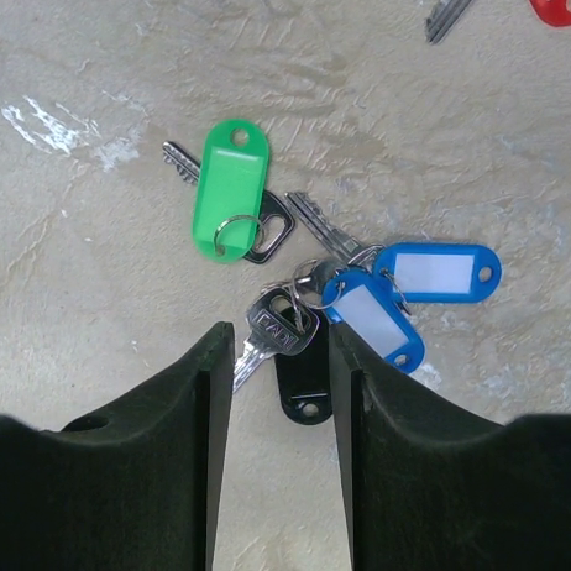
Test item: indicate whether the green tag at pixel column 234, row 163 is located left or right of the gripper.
left
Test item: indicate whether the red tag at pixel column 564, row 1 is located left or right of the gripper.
right
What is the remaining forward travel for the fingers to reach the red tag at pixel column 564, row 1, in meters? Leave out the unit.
0.091
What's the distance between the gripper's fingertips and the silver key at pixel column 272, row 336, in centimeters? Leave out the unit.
3.0
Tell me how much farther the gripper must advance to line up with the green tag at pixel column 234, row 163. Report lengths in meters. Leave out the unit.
0.052
